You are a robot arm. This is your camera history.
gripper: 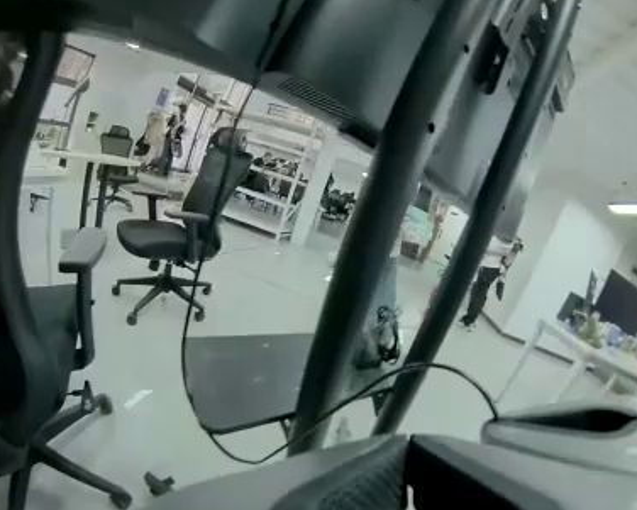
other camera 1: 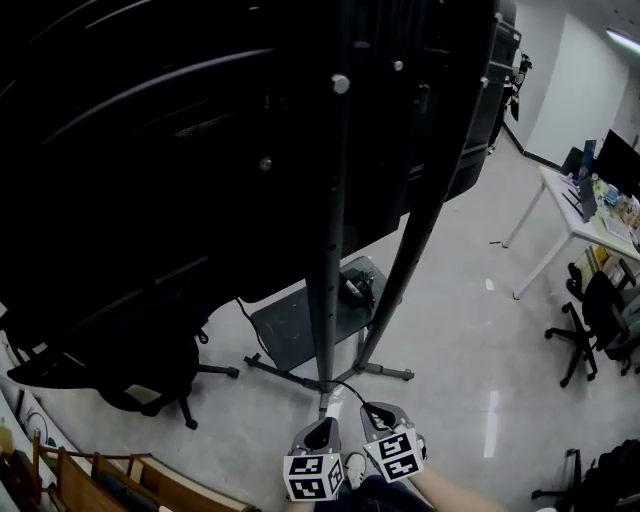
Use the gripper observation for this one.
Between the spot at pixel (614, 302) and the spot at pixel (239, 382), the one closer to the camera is the spot at pixel (239, 382).
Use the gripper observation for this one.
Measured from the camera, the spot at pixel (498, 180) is 32 centimeters away.
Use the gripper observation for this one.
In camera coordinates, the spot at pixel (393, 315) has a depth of 48 centimeters.
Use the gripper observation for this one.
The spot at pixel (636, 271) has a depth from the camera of 211 centimeters.
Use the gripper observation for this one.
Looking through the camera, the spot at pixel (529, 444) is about 7 centimeters away.
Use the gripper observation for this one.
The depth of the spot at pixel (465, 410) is 122 centimeters.
